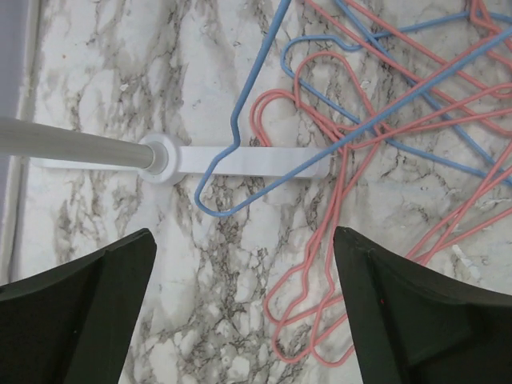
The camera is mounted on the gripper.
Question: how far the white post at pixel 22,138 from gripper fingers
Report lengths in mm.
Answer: 160 millimetres

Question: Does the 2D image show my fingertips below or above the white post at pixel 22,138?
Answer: below

